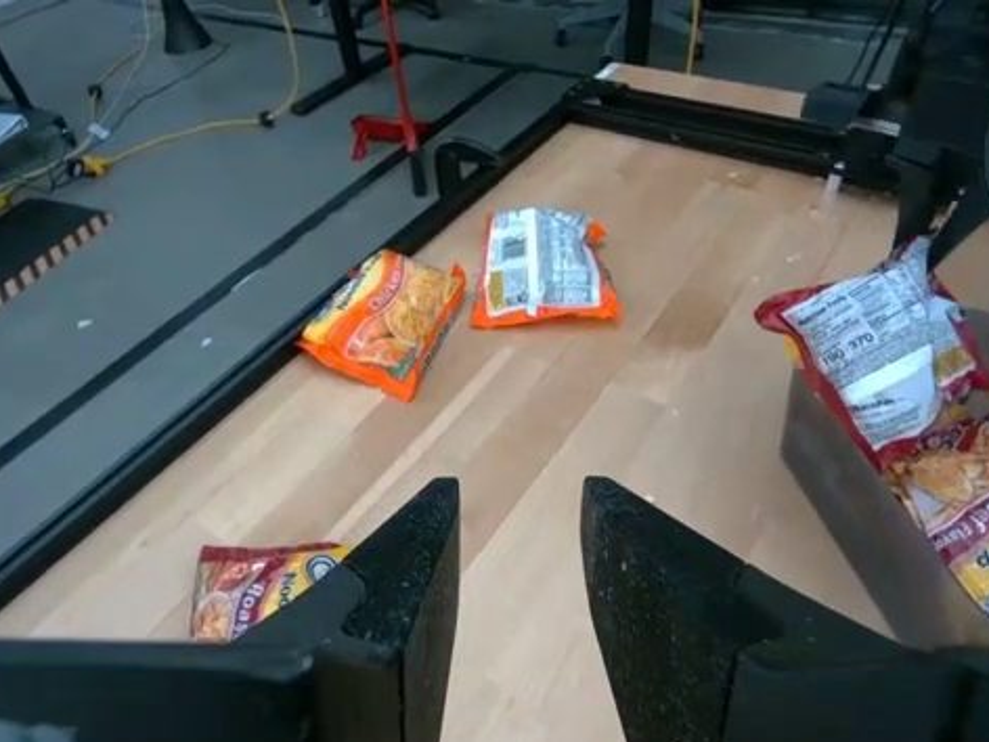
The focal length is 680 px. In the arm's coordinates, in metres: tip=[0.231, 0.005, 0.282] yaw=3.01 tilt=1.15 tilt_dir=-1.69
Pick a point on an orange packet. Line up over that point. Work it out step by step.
Orange packet: pixel (376, 332)
Going straight down, the gripper lands: below the image
Gap right in the image: about -0.086 m
Gap up in the image: about 0.357 m
Image right, in the arm's axes = (cos(yaw), sin(yaw)) = (cos(3.01), sin(3.01)) = (-0.991, 0.131)
Image up, in the arm's axes = (-sin(yaw), cos(yaw)) = (-0.131, -0.991)
Move = gap right * image right + gap up * image up = -0.086 * (-0.991, 0.131) + 0.357 * (-0.131, -0.991) = (0.038, -0.365) m
Goal = tip + move = (0.231, 0.005) + (0.038, -0.365) = (0.269, -0.360) m
Distance to move = sqrt(0.038^2 + (-0.365)^2) = 0.367 m
Lined up already (within 0.02 m)? 0.367 >= 0.02, so no
